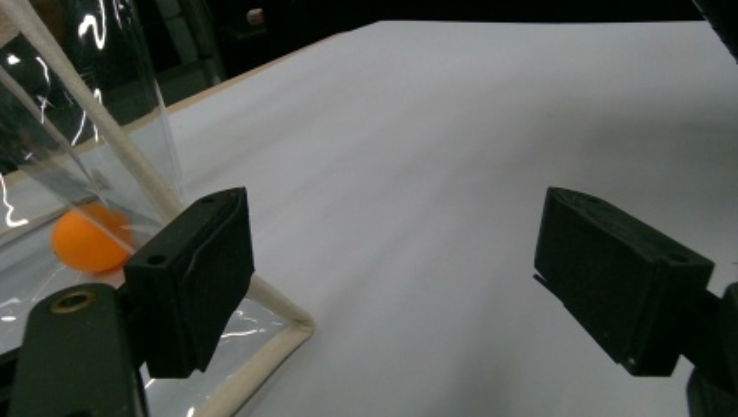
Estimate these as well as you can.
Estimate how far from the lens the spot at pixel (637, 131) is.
28.7 cm.
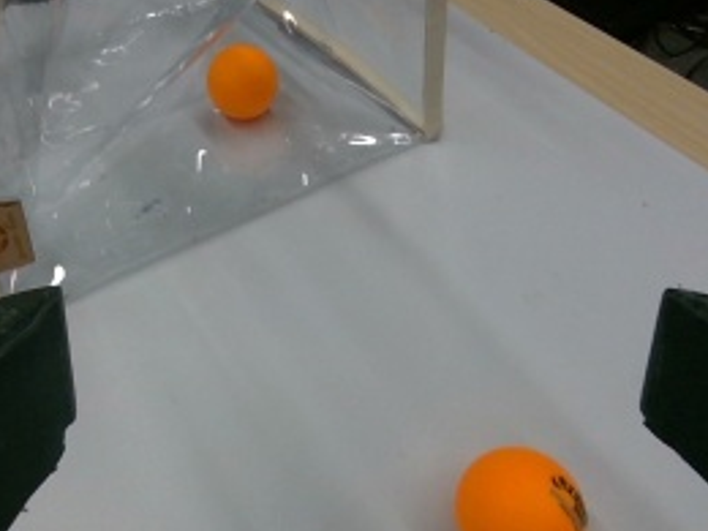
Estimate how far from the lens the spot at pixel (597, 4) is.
150.5 cm.
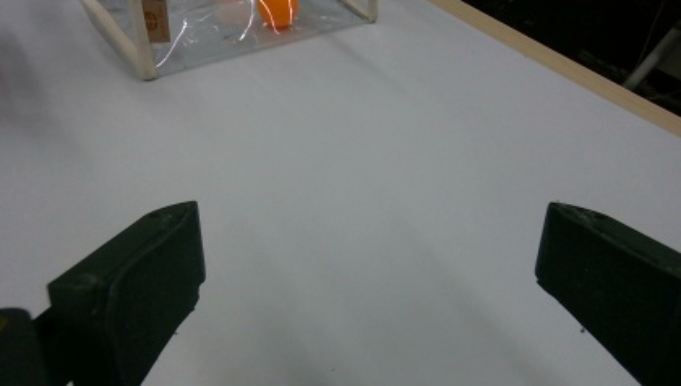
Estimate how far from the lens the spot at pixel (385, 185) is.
23.8 cm.
